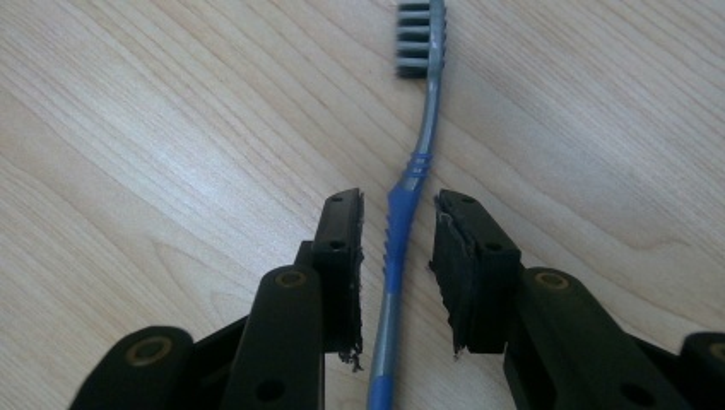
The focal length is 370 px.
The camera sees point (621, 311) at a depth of 0.14 m.
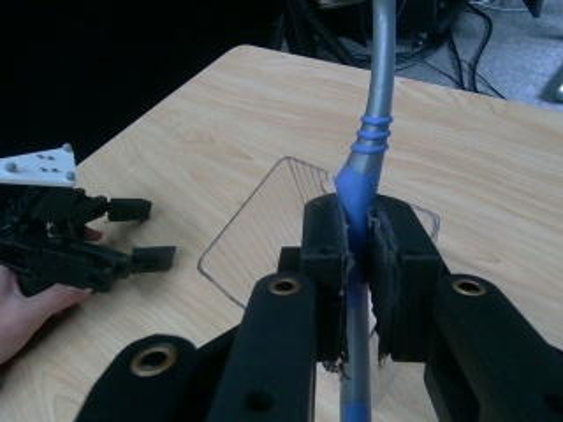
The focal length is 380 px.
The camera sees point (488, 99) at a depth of 0.39 m.
